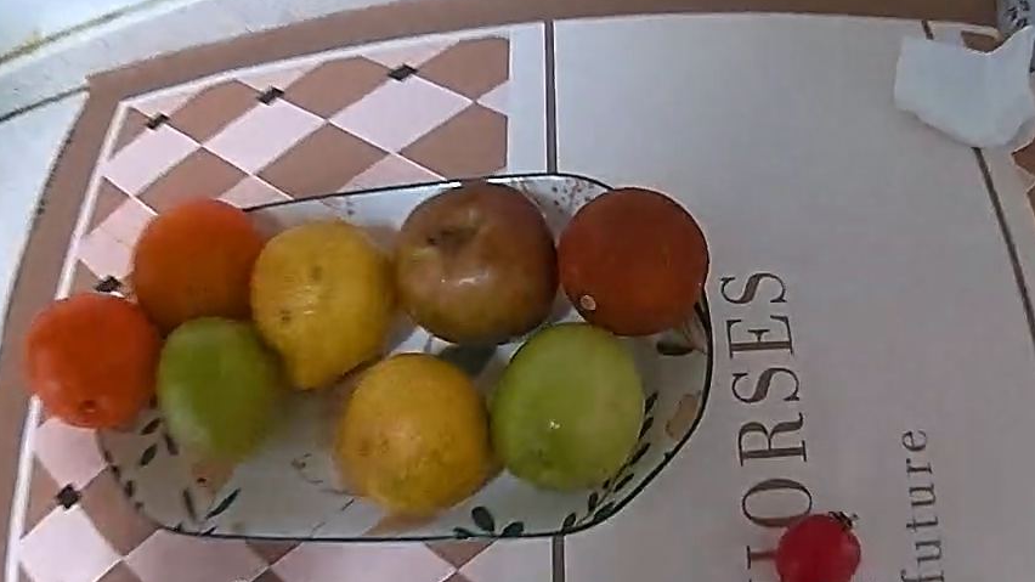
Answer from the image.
[request] A point further along the ray from the small red fruit @ (815, 559) past the brown fruit @ (471, 252) lies on which side of the brown fruit @ (471, 252), left or right? Return JSON.
[reply] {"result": "left"}
[request] Seen from the reverse side of a transparent slide of this photo, which side of the brown fruit @ (471, 252) is the small red fruit @ (815, 559) on: left or right? Return JSON.
[reply] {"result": "left"}
[request] Claim one says the small red fruit @ (815, 559) is the smaller object; claim two says the brown fruit @ (471, 252) is the smaller object. Which is wrong, claim one or claim two? Return JSON.
[reply] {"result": "claim two"}
[request] Suppose a robot must pull the patterned oval plate @ (283, 493), not push it, so it ends up further off-centre in the image. Which side of the patterned oval plate @ (283, 493) should the gripper hold, right or left? Return JSON.
[reply] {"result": "left"}
